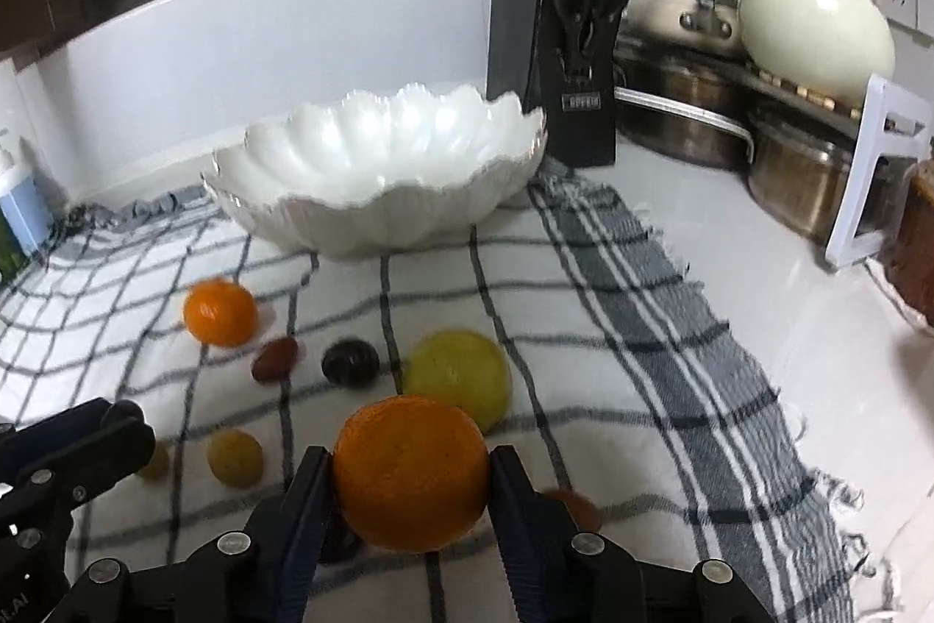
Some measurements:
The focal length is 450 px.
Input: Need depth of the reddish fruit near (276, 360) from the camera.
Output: Approximately 23.9 cm.
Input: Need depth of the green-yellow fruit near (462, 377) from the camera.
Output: Approximately 18.1 cm.
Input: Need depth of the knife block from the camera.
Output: Approximately 34.4 cm.
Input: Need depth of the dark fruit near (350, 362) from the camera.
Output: Approximately 22.0 cm.
